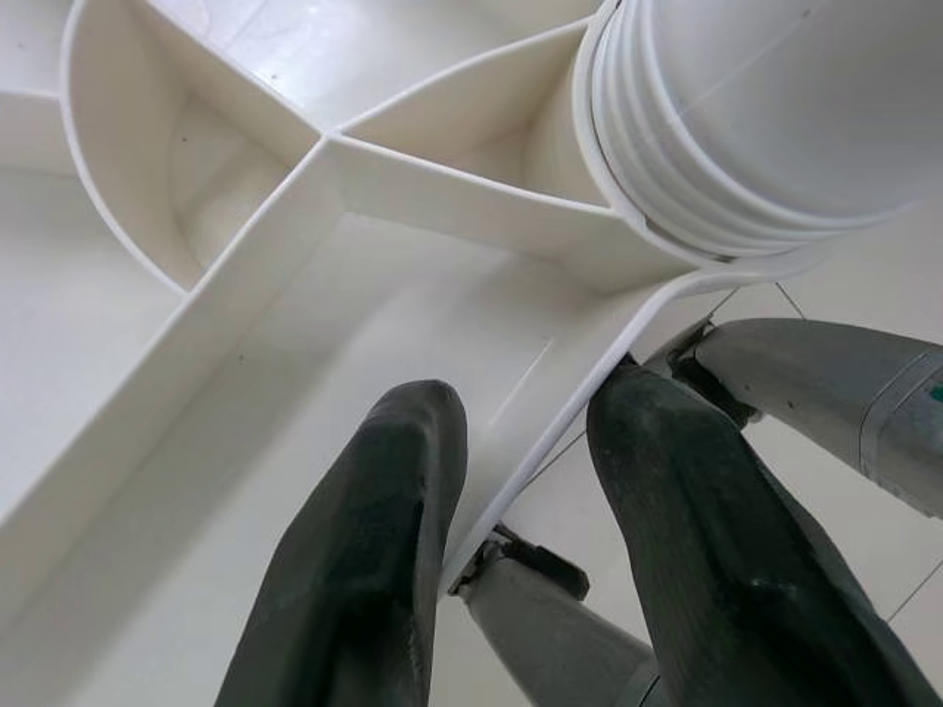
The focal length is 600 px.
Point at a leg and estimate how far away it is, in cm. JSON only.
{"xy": [722, 530], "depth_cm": 6.1}
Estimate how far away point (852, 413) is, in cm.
33.8
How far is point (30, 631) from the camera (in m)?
0.119
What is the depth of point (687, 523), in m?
0.064
